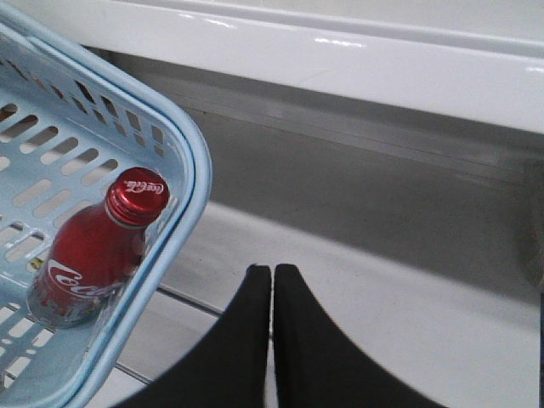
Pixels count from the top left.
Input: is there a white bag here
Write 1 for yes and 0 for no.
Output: 0
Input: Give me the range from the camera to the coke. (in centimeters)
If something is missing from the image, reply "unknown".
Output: 24 cm.
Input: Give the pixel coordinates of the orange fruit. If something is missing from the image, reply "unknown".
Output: unknown
